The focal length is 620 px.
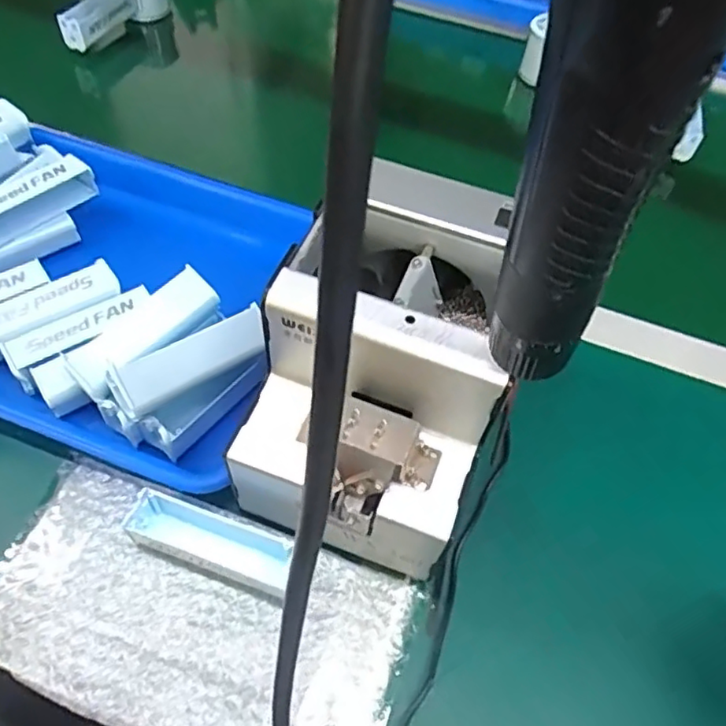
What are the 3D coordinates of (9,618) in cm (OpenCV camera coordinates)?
(-19.3, 14.0, 33.7)

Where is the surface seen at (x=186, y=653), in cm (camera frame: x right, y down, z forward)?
(-9.6, 15.8, 33.5)

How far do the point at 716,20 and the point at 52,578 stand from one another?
390 millimetres

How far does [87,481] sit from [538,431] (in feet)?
0.972

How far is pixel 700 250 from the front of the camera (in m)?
0.680

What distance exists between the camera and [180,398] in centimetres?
37.7

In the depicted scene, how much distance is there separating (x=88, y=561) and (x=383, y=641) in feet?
0.581

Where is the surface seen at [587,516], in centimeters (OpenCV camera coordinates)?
(15.1, 10.3, 41.5)

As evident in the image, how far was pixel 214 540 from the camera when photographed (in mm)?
382

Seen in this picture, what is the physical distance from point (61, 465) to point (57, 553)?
0.055 m

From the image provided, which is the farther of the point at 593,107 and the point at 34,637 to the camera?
the point at 34,637

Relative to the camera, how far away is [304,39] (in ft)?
3.056

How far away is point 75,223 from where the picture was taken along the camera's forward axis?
19.99 inches

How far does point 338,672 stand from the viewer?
0.335 m

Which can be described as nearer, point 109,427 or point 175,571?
point 175,571

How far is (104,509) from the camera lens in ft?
1.234

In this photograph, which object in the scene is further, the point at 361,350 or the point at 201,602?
the point at 201,602

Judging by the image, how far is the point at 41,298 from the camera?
43.2 cm

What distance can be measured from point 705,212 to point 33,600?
0.693m

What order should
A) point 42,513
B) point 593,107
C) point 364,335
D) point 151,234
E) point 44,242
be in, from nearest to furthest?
point 593,107
point 364,335
point 42,513
point 44,242
point 151,234

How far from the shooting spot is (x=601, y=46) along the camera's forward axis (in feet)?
0.424

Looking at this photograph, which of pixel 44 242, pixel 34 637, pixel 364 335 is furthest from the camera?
pixel 44 242

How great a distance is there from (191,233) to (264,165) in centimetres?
56.8
